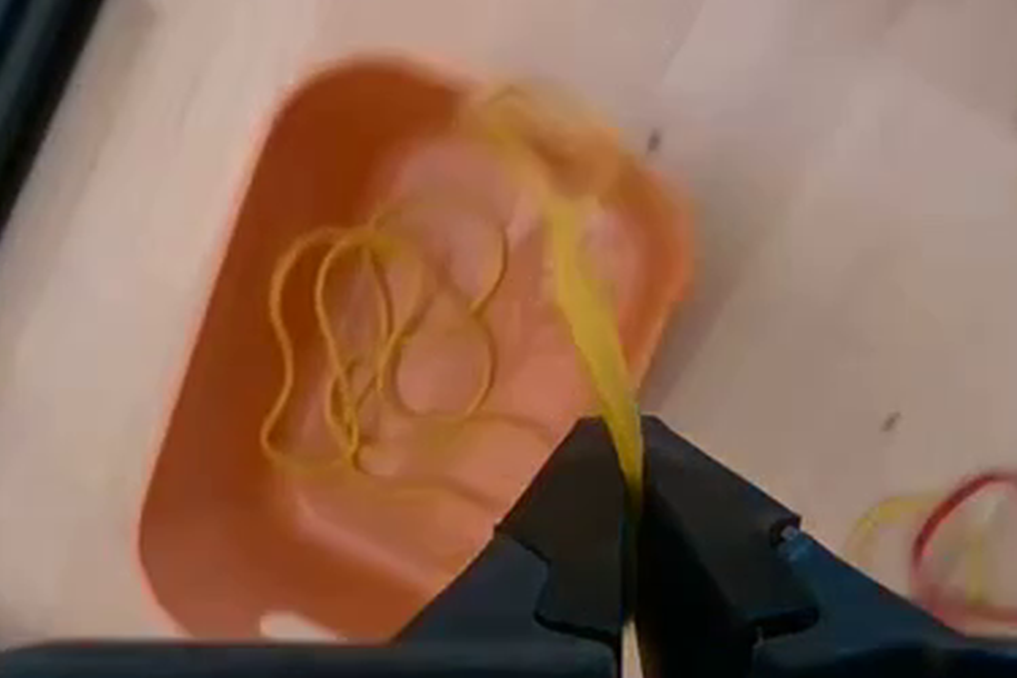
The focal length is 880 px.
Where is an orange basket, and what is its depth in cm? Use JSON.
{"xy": [269, 541], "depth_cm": 25.8}
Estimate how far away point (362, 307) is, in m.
0.260
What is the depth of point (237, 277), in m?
0.214
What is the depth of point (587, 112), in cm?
24.6
